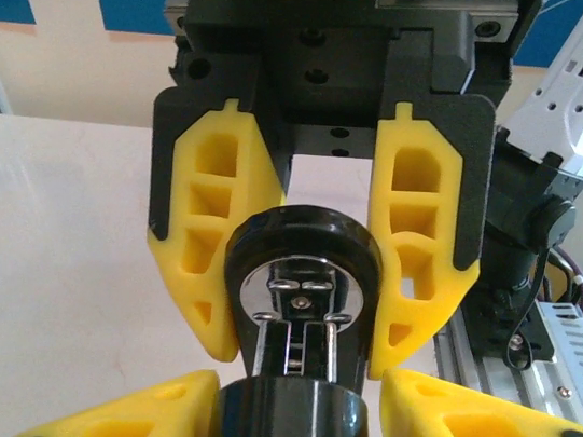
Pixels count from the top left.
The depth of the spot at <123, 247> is 45.2 cm.
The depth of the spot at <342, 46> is 10.7 cm.
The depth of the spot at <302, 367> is 8.4 cm.
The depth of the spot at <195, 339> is 36.3 cm.
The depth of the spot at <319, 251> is 8.9 cm.
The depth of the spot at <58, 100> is 73.4 cm.
